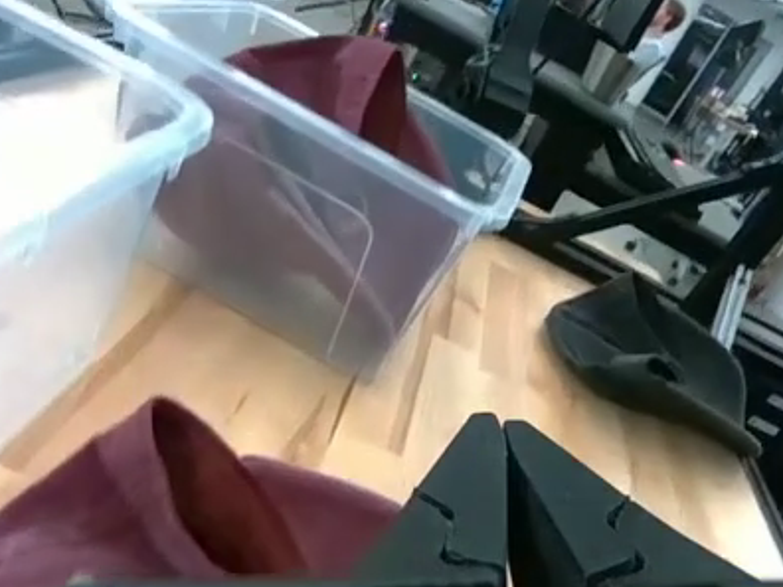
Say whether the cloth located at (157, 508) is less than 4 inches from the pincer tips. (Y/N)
N
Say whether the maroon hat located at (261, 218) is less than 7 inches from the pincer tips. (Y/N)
N
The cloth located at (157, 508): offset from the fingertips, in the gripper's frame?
left 5.3 inches; down 4.1 inches; forward 5.1 inches
